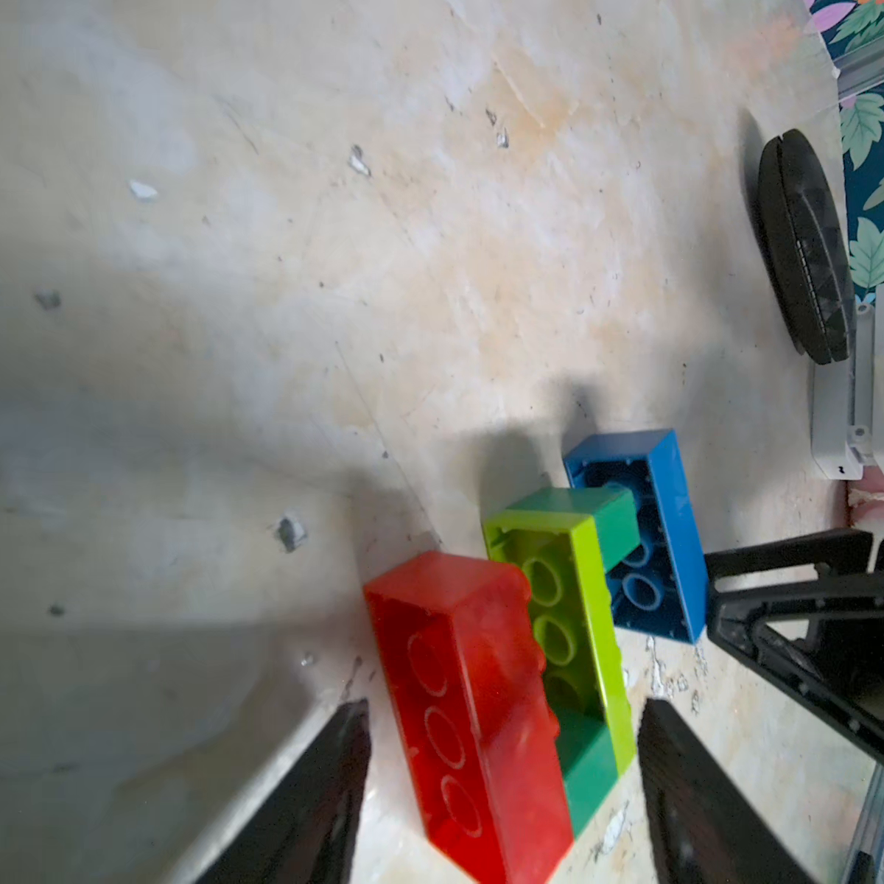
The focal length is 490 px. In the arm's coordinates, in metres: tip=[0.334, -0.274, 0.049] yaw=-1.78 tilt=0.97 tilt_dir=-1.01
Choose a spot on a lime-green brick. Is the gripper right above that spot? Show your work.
Lime-green brick: pixel (549, 544)
Spot straight below the gripper: (498, 717)
Offset right in the image ≈ 0.023 m
Offset up in the image ≈ 0.030 m
Image right, in the arm's axes = (cos(yaw), sin(yaw)) = (cos(-1.78), sin(-1.78)) = (-0.208, -0.978)
Image up, in the arm's axes = (-sin(yaw), cos(yaw)) = (0.978, -0.208)
Move = offset right × image right + offset up × image up = 0.023 × (-0.208, -0.978) + 0.030 × (0.978, -0.208) = (0.025, -0.029) m
Goal = tip + move = (0.334, -0.274) + (0.025, -0.029) = (0.359, -0.303) m
Length of the move = √(0.025² + (-0.029)²) = 0.038 m
Lined up (within 0.02 m)? 0.038 ≥ 0.02, so no
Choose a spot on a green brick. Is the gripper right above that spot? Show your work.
Green brick: pixel (583, 741)
Spot straight below the gripper: (498, 717)
Offset right in the image ≈ 0.031 m
Offset up in the image ≈ -0.014 m
Image right, in the arm's axes = (cos(yaw), sin(yaw)) = (cos(-1.78), sin(-1.78)) = (-0.208, -0.978)
Image up, in the arm's axes = (-sin(yaw), cos(yaw)) = (0.978, -0.208)
Move = offset right × image right + offset up × image up = 0.031 × (-0.208, -0.978) + (-0.014) × (0.978, -0.208) = (-0.020, -0.027) m
Goal = tip + move = (0.334, -0.274) + (-0.020, -0.027) = (0.314, -0.301) m
Length of the move = √((-0.020)² + (-0.027)²) = 0.034 m
Lined up (within 0.02 m)? 0.034 ≥ 0.02, so no
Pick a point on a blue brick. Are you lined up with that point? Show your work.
Blue brick: pixel (657, 581)
Spot straight below the gripper: (498, 717)
Offset right in the image ≈ 0.069 m
Offset up in the image ≈ 0.019 m
Image right, in the arm's axes = (cos(yaw), sin(yaw)) = (cos(-1.78), sin(-1.78)) = (-0.208, -0.978)
Image up, in the arm's axes = (-sin(yaw), cos(yaw)) = (0.978, -0.208)
Move = offset right × image right + offset up × image up = 0.069 × (-0.208, -0.978) + 0.019 × (0.978, -0.208) = (0.004, -0.071) m
Goal = tip + move = (0.334, -0.274) + (0.004, -0.071) = (0.338, -0.345) m
Length of the move = √(0.004² + (-0.071)²) = 0.071 m
Lined up (within 0.02 m)? 0.071 ≥ 0.02, so no
